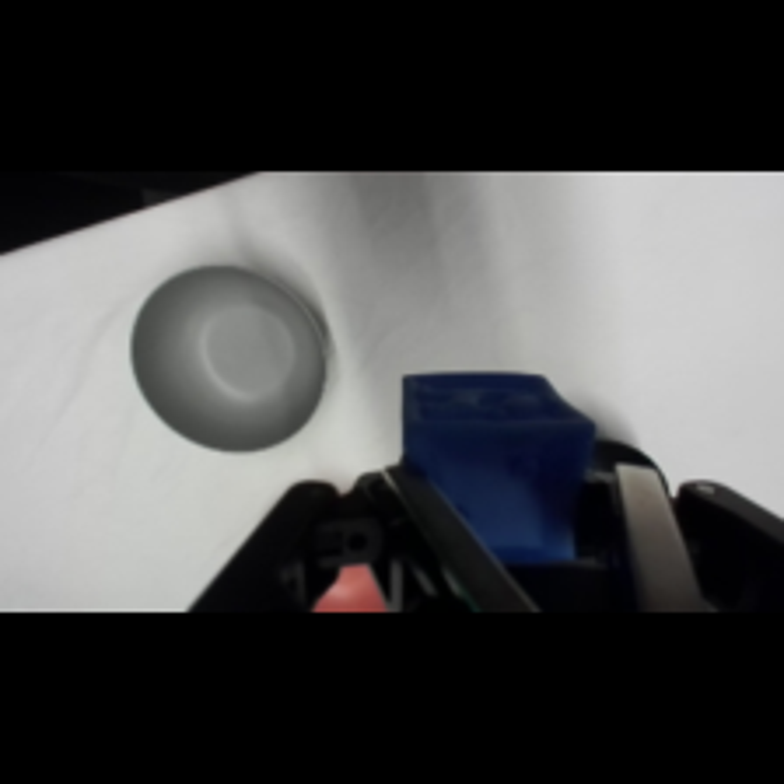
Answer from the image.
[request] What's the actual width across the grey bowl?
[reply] approx. 0.172m
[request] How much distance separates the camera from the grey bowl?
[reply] approx. 0.438m
